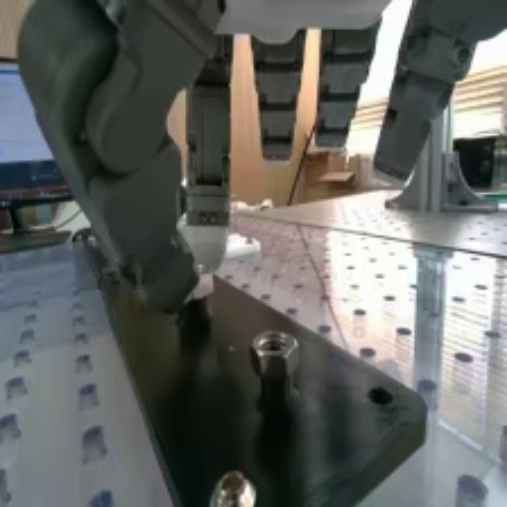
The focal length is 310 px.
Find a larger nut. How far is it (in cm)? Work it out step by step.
Location: (275, 354)
Edge pixels: (252, 355), (297, 355)
Size in the image = 297 - 252 = 45 px
Physical size ≈ 1.3 cm
Distance from the camera = focal length * physical size / size in the image = 310 * 1.3 / 45 = 9.0 cm
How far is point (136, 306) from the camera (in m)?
0.169
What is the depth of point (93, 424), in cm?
10.0
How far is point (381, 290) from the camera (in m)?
0.181
